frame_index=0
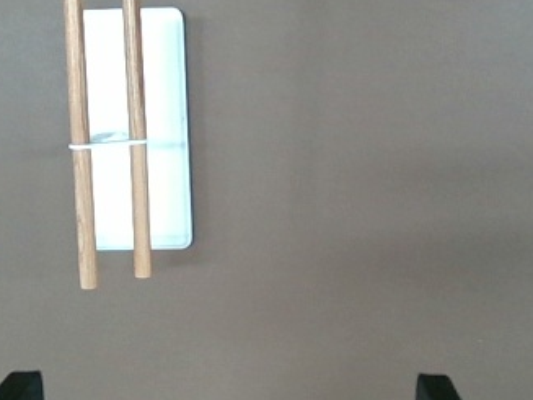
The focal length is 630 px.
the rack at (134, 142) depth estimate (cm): 55
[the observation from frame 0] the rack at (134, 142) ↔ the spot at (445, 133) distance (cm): 31
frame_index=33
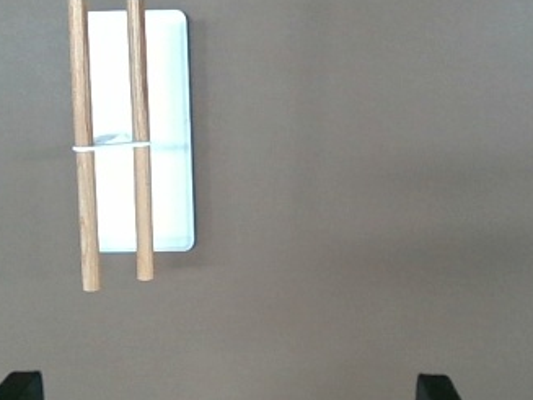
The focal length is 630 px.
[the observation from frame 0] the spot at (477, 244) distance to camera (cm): 66
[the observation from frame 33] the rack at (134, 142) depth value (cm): 55
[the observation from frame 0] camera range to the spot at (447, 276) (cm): 66
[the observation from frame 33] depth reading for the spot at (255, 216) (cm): 65
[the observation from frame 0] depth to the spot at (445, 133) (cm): 64
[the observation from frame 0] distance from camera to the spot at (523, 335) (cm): 67
